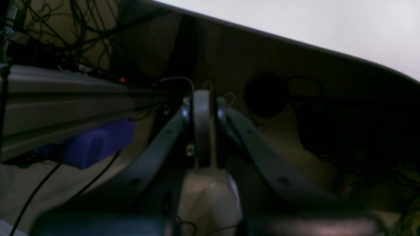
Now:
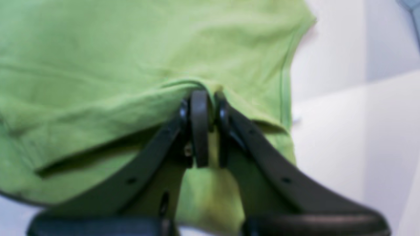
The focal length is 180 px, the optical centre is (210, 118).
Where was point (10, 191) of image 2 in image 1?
out of view
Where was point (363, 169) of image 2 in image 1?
out of view
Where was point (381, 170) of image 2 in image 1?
out of view
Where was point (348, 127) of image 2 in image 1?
out of view
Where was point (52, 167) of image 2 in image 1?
out of view
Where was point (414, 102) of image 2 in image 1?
out of view
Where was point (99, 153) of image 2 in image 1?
out of view
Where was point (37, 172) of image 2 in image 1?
out of view
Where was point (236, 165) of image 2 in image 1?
on the gripper
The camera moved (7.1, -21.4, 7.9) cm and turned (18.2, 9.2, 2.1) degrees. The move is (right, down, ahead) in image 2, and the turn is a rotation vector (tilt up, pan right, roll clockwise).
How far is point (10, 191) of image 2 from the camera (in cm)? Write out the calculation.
Match in image 1: out of view, so can't triangulate
Depth: about 11.1 cm
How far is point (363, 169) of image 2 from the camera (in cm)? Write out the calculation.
Match in image 1: out of view, so can't triangulate
Depth: about 18.4 cm
